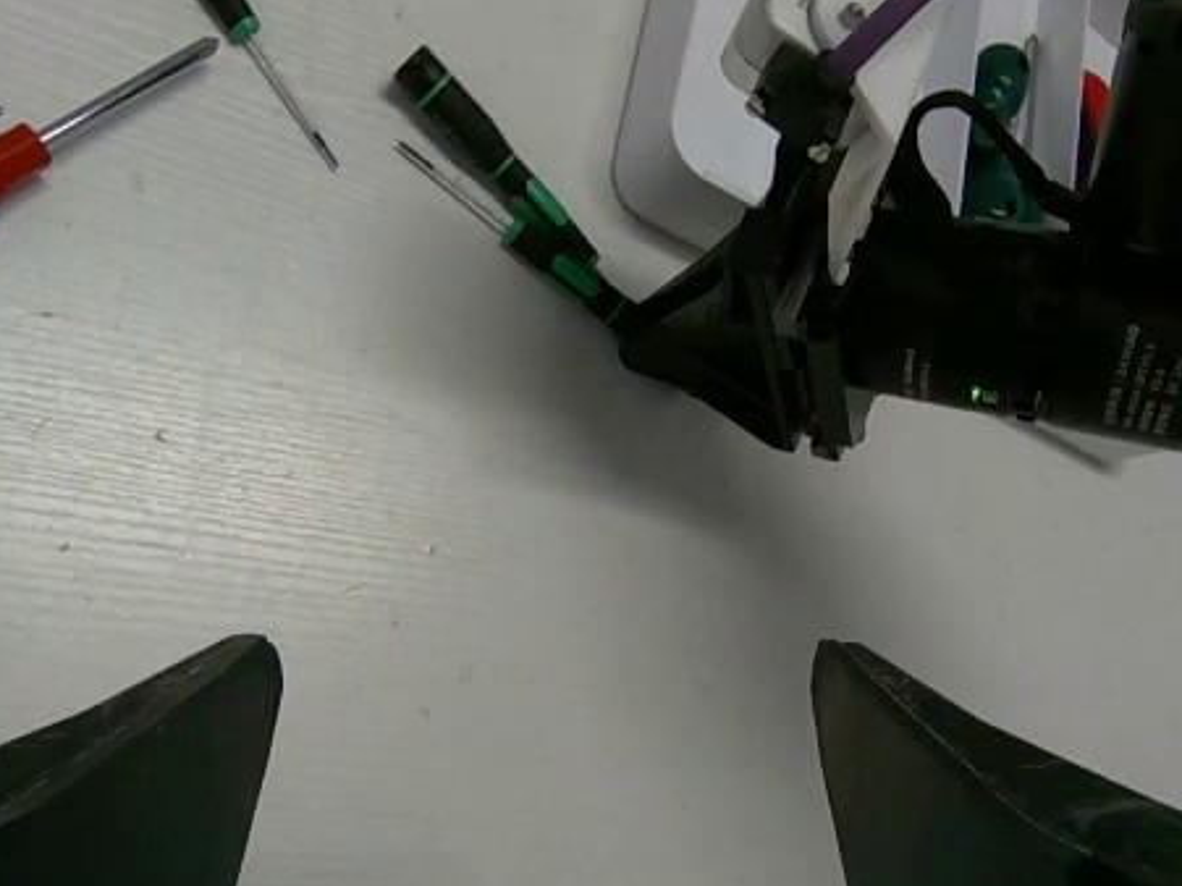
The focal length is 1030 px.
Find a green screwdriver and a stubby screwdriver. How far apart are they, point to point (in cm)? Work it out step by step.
Green screwdriver: pixel (525, 234), depth: about 38.0 cm
Stubby screwdriver: pixel (425, 79), depth: about 36.3 cm
Difference in the image plane: about 6.1 cm
Depth difference = 38.0 - 36.3 = 1.7 cm
Straight-line distance = sqrt(difference in the image plane^2 + depth difference^2) = sqrt(6.1^2 + 1.7^2) = 6.3 cm
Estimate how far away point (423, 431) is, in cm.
35.9
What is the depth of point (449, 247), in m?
0.372
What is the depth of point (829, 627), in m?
0.445
